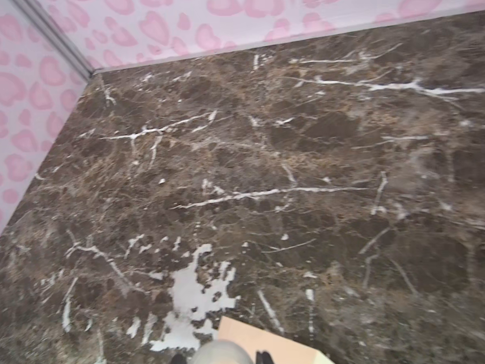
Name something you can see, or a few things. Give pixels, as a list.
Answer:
- envelope [274,351]

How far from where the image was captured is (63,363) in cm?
35.8

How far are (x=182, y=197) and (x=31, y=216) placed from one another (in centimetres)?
35.7

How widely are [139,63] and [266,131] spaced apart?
42.7 cm

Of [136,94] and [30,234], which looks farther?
[136,94]

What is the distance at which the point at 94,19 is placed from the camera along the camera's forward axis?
0.622m

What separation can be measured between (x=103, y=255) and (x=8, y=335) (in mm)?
198

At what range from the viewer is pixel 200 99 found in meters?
0.527

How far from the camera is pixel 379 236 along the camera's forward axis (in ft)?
1.040

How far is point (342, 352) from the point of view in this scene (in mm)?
277

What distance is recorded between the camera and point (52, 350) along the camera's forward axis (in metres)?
0.373

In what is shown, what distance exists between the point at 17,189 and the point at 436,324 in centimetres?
82.5

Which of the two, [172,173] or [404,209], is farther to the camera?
[172,173]

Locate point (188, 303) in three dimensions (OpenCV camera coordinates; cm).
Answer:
(-7.0, 14.6, 34.6)

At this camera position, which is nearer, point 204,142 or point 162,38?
point 204,142

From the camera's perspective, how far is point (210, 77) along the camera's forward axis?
1.791 feet

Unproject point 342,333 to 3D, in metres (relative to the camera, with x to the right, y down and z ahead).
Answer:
(0.100, 0.143, 0.285)

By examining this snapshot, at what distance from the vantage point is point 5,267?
0.485 m
